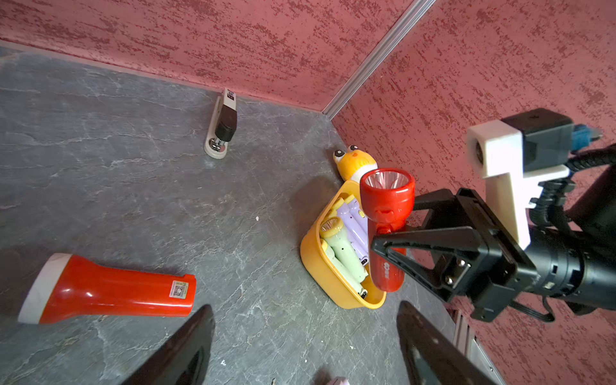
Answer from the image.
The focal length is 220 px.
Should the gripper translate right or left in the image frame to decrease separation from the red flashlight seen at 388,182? right
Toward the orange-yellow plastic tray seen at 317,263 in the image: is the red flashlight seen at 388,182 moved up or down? down
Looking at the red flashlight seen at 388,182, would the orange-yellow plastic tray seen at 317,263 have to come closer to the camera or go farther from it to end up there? closer
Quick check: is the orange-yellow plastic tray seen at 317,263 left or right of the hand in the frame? right
